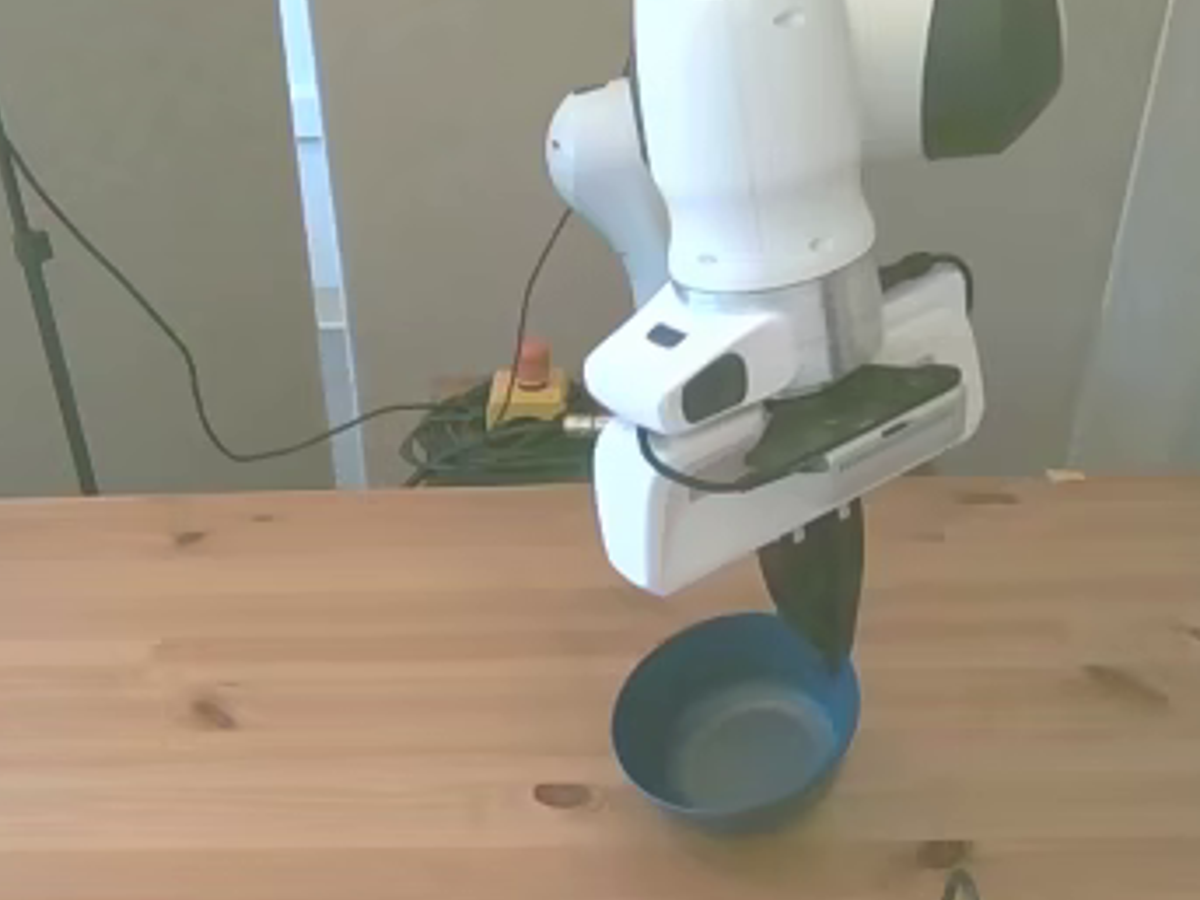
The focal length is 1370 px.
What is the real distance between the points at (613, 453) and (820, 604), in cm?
14.5
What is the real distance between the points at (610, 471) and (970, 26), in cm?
23.0
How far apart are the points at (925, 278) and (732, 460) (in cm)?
12.9
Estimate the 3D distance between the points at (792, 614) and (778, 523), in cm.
6.8
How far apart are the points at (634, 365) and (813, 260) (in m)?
0.083
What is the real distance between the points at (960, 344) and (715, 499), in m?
0.142
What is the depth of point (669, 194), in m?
0.550
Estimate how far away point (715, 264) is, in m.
0.552
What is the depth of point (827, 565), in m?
0.655
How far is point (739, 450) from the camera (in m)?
0.597
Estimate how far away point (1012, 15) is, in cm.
55.1
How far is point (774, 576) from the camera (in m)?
0.660
